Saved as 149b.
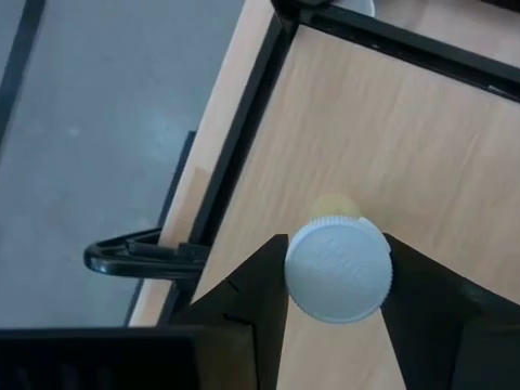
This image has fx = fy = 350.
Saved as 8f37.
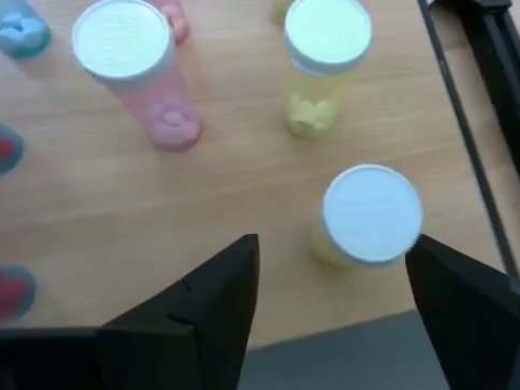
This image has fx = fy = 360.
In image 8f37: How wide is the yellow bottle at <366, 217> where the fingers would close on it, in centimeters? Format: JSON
{"result_cm": 2.6}
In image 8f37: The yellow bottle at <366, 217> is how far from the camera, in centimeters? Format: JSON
{"result_cm": 8.9}
